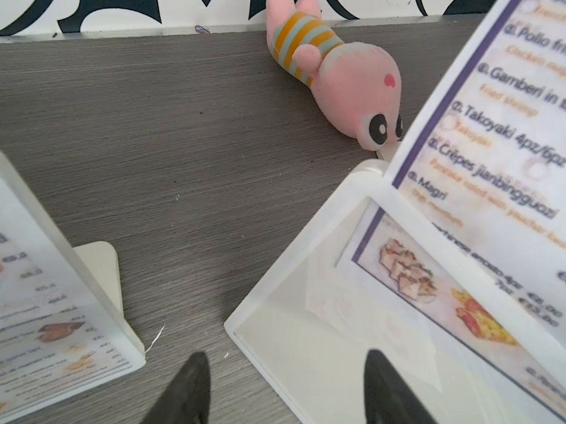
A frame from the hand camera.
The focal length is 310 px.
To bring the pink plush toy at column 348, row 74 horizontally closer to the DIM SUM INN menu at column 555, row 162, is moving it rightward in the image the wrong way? no
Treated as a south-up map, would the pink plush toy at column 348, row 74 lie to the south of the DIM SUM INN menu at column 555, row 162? yes
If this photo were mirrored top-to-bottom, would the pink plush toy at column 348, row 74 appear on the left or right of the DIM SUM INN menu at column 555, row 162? left
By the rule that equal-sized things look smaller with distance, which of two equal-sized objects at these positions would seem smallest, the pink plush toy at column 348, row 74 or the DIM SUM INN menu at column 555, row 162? the pink plush toy
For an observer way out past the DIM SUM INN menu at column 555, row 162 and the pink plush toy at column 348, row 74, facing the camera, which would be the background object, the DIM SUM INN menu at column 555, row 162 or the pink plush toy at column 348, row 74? the DIM SUM INN menu
